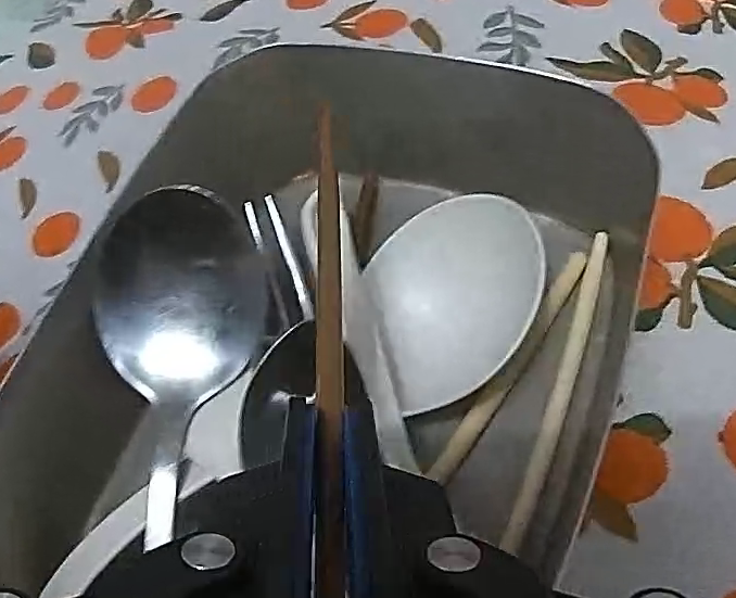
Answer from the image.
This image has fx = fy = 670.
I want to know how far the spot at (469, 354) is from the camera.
Close to 154 mm.

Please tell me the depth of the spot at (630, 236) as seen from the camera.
I'd say 155 mm.

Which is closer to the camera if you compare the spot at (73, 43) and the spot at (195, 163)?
The nearer one is the spot at (195, 163).

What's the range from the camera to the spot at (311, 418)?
116 mm from the camera.

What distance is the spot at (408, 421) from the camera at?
Depth: 169 mm.

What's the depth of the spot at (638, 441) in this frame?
I'd estimate 159 mm.

